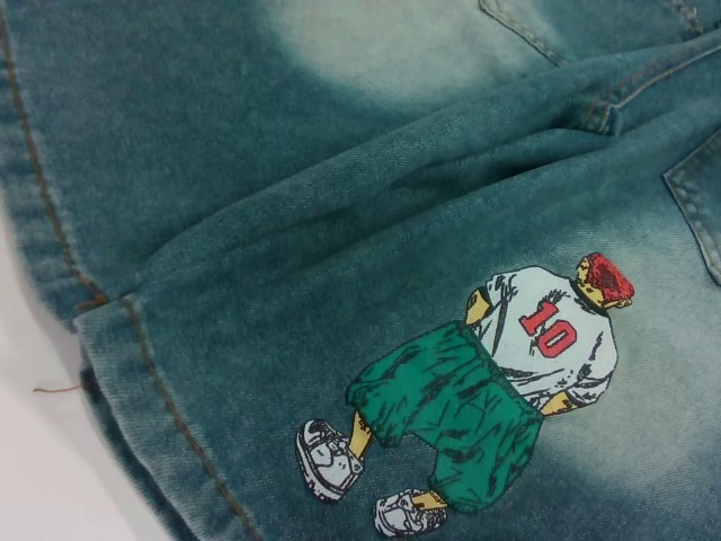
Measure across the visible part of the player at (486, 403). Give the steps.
True size ≈ 5.3 cm
Opposite edges: (425, 336), (531, 453)
Size in pixels = √((531 − 425)² + (453 − 336)²) = 158 px
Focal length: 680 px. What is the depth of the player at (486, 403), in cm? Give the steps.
Depth = focal length × true size / size in pixels = 680 × 5.3 / 158 = 22.8 cm
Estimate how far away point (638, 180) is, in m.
0.320
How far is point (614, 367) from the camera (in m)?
0.266
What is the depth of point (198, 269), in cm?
21.9
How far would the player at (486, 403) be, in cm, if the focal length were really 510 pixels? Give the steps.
Depth = focal length × true size / size in pixels = 510 × 5.3 / 158 = 17.1 cm
